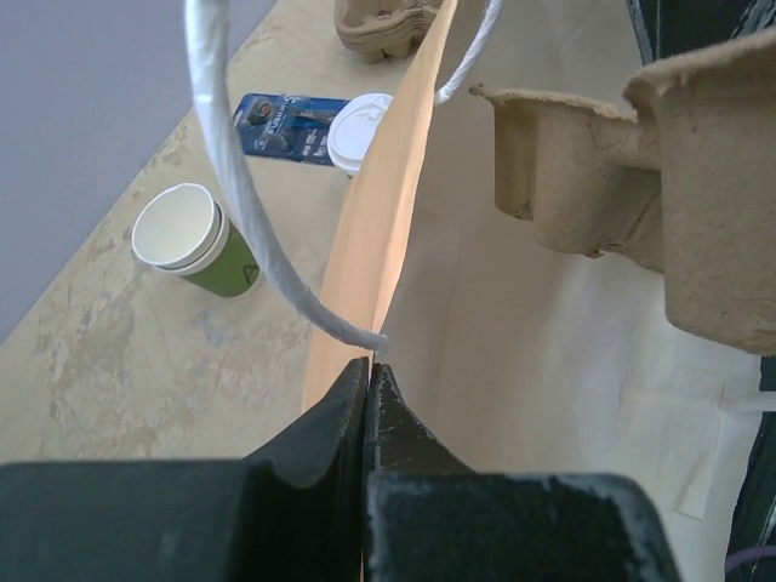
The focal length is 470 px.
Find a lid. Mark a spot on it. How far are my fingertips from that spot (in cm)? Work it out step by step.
Where the fingertips would meet: pixel (369, 373), depth ≈ 14.8 cm
Lid: pixel (354, 126), depth ≈ 44.9 cm
Ahead = object depth − fingertip depth = 44.9 − 14.8 = 30.1 cm
Right of the fingertips ≈ -3.1 cm
Down from the fingertips ≈ -18.4 cm
Straight-line distance = √(ahead² + right² + down²) = √(30.1² + (-3.1)² + (-18.4)²) = 35.4 cm
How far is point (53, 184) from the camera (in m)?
0.588
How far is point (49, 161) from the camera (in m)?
0.574
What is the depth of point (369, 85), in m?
0.631
